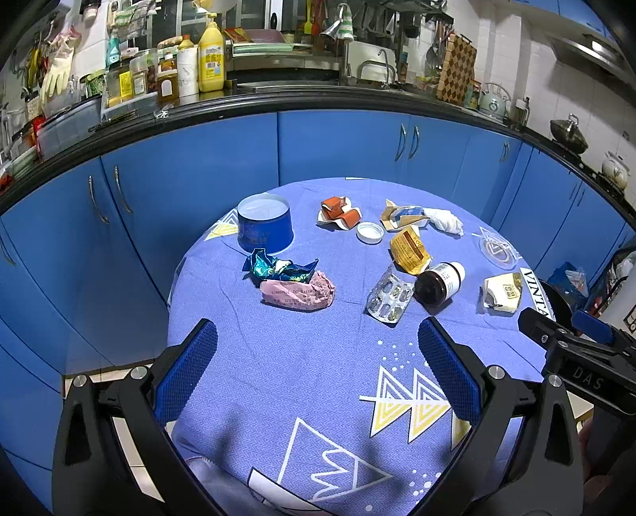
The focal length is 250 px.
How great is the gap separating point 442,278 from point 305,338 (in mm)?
163

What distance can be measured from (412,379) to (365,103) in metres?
0.555

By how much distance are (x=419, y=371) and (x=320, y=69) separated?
111.1 cm

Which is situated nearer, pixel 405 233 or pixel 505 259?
pixel 405 233

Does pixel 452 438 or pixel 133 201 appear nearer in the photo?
pixel 452 438

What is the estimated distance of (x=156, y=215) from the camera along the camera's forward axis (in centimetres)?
43.7

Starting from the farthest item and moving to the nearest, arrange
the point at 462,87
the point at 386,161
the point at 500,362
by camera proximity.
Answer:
1. the point at 462,87
2. the point at 386,161
3. the point at 500,362

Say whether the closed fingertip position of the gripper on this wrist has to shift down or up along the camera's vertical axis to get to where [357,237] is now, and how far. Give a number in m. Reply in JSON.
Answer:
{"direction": "up", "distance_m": 0.062}

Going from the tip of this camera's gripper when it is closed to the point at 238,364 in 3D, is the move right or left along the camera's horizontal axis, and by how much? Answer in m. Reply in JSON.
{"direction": "left", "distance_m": 0.074}

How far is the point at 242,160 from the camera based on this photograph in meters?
0.462

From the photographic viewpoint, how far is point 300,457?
0.485ft

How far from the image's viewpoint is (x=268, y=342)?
0.229 m

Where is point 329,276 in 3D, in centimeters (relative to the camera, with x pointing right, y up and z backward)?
(1.5, -2.6, -29.9)

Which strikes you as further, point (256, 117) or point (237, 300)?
point (256, 117)

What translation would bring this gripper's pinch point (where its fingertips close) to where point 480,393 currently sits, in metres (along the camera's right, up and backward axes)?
(0.054, -0.011, 0.072)

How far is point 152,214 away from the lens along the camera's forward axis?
0.431 meters

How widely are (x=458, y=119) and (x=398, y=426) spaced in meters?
0.875

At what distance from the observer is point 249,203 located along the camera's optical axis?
320 mm

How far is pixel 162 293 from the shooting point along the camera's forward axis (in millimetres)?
568

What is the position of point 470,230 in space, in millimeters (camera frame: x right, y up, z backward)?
(295, 48, -405)

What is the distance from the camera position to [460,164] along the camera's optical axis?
0.794m

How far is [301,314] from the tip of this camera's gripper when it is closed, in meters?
0.131

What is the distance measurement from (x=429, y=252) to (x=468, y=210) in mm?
947

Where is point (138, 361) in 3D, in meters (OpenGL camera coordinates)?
(-0.689, -0.408, -0.694)

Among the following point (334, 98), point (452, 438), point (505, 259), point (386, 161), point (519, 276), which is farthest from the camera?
point (386, 161)

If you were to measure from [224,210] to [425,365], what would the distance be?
0.487 metres

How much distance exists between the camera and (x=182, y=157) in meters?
0.394
